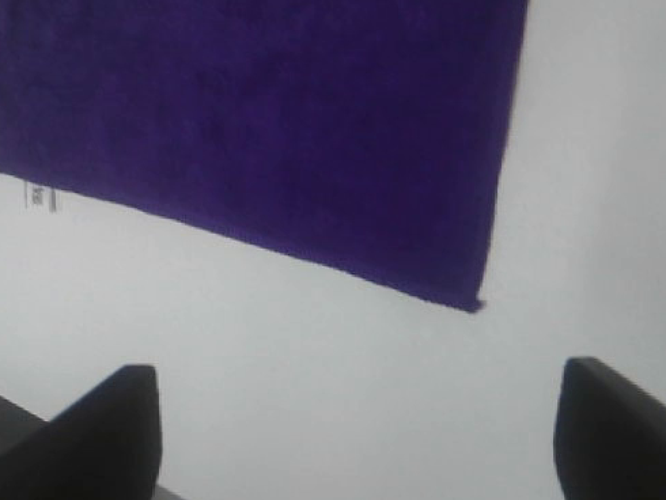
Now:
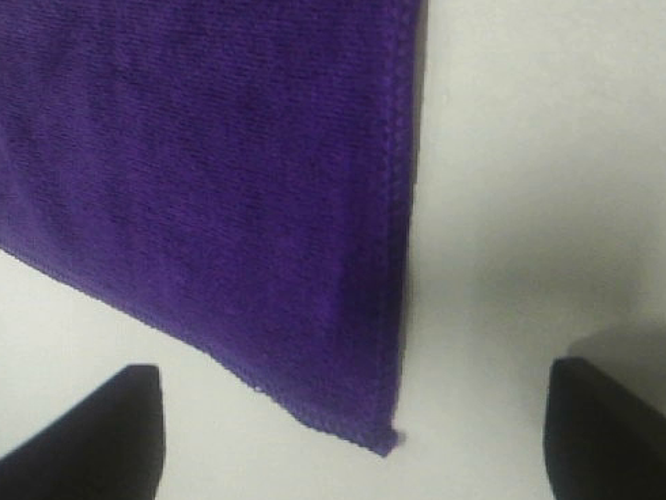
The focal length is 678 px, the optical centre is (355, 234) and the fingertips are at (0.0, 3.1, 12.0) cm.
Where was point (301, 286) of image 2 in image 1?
[424, 214]
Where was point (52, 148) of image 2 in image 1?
[239, 140]
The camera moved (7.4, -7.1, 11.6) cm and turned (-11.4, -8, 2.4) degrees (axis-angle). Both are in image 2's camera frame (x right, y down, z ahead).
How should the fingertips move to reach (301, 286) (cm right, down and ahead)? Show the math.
Same point in image 1: (424, 214)
Lens distortion: small
With the camera's turn undone = (424, 214) rotated by (11.4, 8, -2.4) degrees = (521, 69)
Disparity in x = 521 - 301 = 220 px
Pixels from centre = 521 - 355 = 166 px
Depth = (focal length * move right - pixels from centre * move ahead) / disparity = (678 * 7.4 - 166 * 11.6) / 220 = (5017.2 - 1925.6) / 220 = 3091.6 / 220 = 14.1 cm
Right of the camera = (x - centre x) * depth / focal length = (301 - 355) * 14.1 / 678 = -1.1 cm
Down from the camera = (y - centre y) * depth / focal length = (286 - 234) * 14.1 / 678 = 1.1 cm
From the fingertips = (right, down, depth) - fingertips = (-1.1, 1.1, 14.1) - (0.0, 3.1, 12.0) = (-1.1, -2.0, 2.1) cm
Between the fingers? no
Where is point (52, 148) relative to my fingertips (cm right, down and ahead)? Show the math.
Same point in image 1: (239, 140)
Lens distortion: small
With the camera's turn undone = (239, 140) rotated by (11.4, 8, -2.4) degrees = (325, 2)
Disparity in x = 325 - 52 = 273 px
Pixels from centre = 325 - 355 = -30 px
Depth = (focal length * move right - pixels from centre * move ahead) / disparity = (678 * 7.4 - (-30) * 11.6) / 273 = (5017.2 - (-348)) / 273 = 5365.2 / 273 = 19.7 cm
Right of the camera = (x - centre x) * depth / focal length = (52 - 355) * 19.7 / 678 = -8.8 cm
Down from the camera = (y - centre y) * depth / focal length = (148 - 234) * 19.7 / 678 = -2.5 cm
From the fingertips = (right, down, depth) - fingertips = (-8.8, -2.5, 19.7) - (0.0, 3.1, 12.0) = (-8.8, -5.6, 7.7) cm
Between the fingers? no
